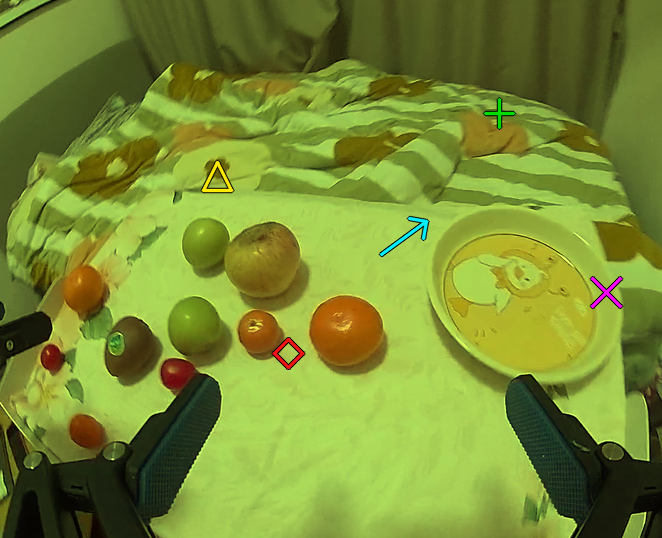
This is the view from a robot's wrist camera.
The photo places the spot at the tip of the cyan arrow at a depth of thirty-seven centimetres.
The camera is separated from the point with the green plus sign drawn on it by ninety-one centimetres.
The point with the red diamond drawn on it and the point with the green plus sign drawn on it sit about one hundred two centimetres from each other.
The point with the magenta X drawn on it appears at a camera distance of twenty-five centimetres.
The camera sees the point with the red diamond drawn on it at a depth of twenty-nine centimetres.
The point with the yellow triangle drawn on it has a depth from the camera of eighty centimetres.
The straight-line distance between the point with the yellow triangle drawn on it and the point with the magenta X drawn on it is eighty-three centimetres.
